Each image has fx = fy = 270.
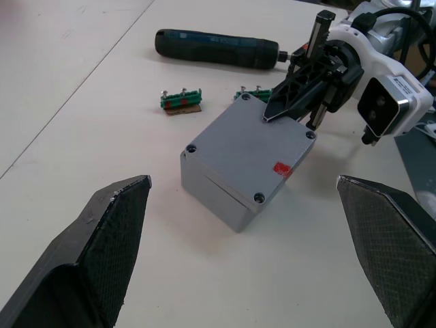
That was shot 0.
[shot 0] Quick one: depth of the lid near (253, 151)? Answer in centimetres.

19.8 cm

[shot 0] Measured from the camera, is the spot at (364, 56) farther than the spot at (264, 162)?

Yes

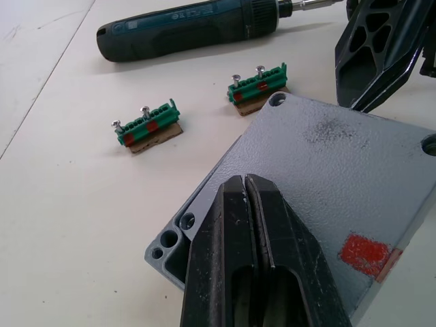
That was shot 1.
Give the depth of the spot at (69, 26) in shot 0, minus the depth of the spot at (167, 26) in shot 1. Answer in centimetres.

16.4 cm

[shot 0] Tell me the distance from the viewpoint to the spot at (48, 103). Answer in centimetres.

29.6 cm

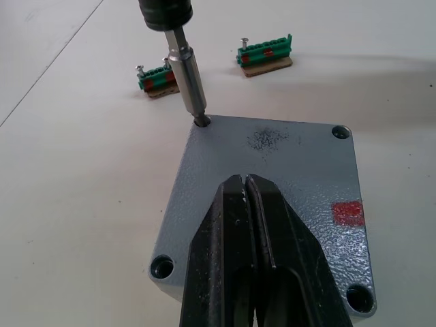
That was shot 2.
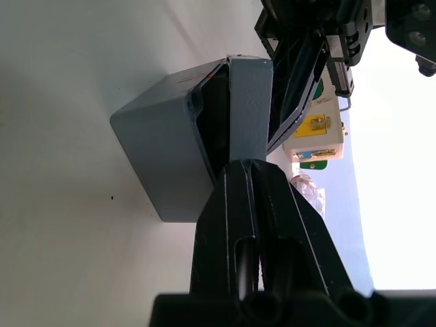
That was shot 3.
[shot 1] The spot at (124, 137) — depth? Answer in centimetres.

19.2 cm

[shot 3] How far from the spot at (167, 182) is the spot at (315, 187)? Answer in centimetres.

46.4 cm

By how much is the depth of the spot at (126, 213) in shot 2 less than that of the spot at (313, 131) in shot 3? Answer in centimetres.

37.0 cm

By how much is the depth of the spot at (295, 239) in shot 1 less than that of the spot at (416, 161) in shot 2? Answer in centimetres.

10.9 cm

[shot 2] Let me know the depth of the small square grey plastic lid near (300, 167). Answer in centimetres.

11.2 cm

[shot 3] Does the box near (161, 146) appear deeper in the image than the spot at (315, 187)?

No

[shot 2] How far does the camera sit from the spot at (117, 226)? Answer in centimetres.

16.6 cm

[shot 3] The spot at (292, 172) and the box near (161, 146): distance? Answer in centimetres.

54.9 cm

